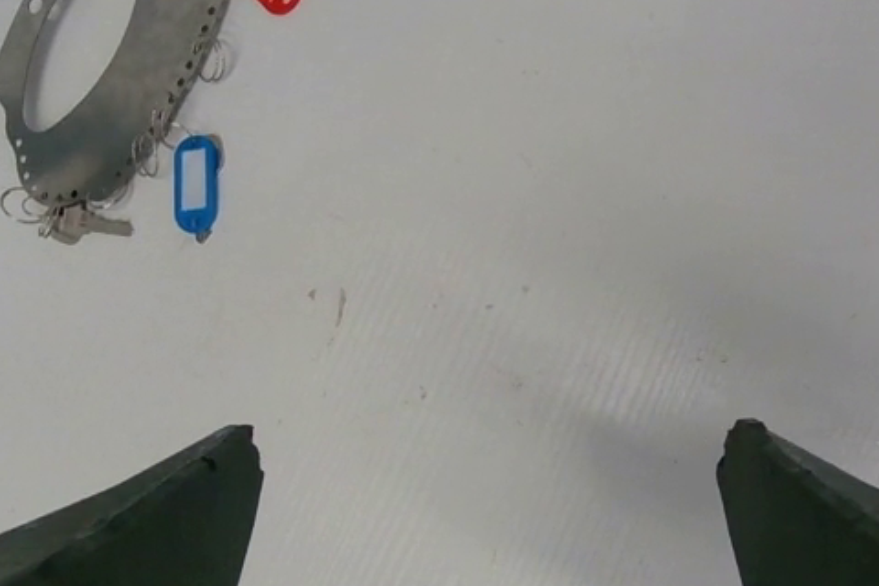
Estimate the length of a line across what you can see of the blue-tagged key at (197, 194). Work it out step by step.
Actual size ≈ 5.2 cm
Endpoints: (197, 136), (197, 240)
Apparent size = 240 − 136 = 104 px
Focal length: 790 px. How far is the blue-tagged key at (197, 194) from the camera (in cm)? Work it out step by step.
Depth = focal length × actual size / apparent size = 790 × 5.2 / 104 = 39.5 cm
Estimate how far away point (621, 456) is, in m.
0.312
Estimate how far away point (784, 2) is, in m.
0.309
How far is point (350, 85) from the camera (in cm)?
36.8
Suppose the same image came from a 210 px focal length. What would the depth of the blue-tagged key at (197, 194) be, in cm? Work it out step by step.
Depth = focal length × actual size / apparent size = 210 × 5.2 / 104 = 10.5 cm
